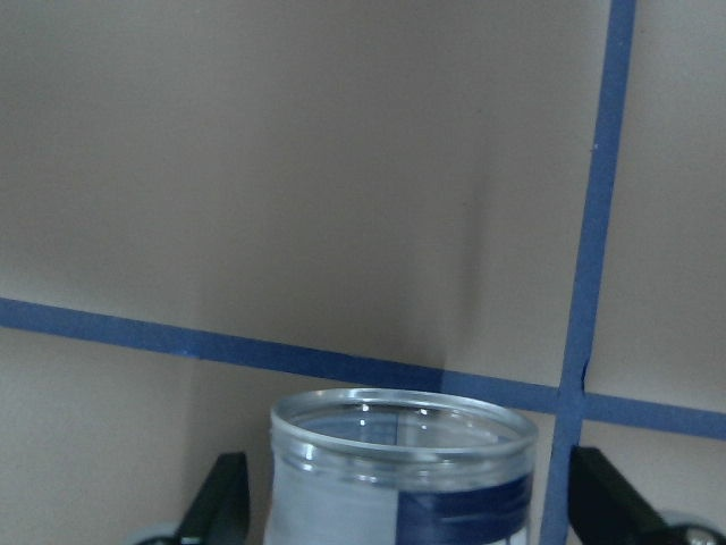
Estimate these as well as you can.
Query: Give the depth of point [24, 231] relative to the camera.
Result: 0.190 m
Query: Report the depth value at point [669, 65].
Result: 0.203 m
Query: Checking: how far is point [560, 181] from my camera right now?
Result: 0.199 m
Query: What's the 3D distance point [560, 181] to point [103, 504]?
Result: 0.203 m
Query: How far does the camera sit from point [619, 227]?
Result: 0.199 m
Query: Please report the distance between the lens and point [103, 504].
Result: 0.185 m
